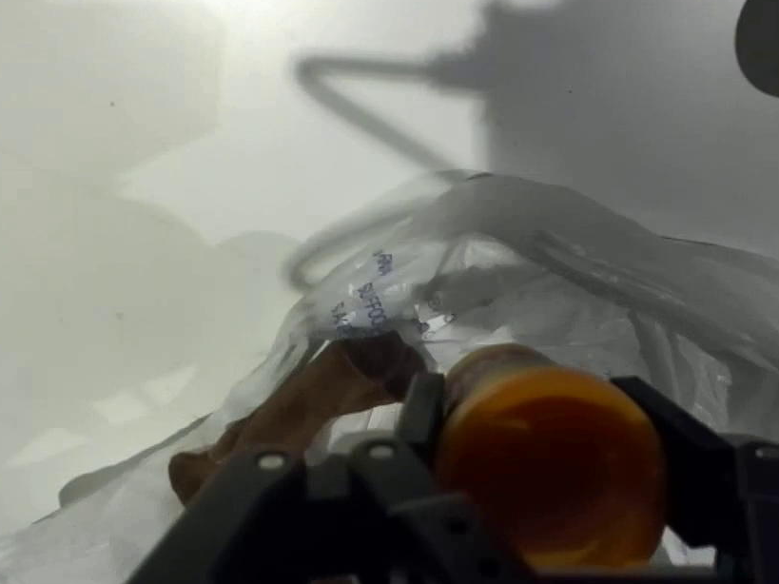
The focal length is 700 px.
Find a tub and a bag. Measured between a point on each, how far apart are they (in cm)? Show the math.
Tub: at (549, 457), depth ≈ 14.3 cm
Bag: at (501, 199), depth ≈ 25.2 cm
Difference in the image plane ≈ 7.2 cm
Depth difference = 25.2 − 14.3 = 10.9 cm
Straight-line distance = √(difference in the image plane² + depth difference²) = √(7.2² + 10.9²) = 13.1 cm
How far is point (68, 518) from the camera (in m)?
0.319
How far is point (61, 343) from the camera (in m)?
0.329
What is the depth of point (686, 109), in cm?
28.1
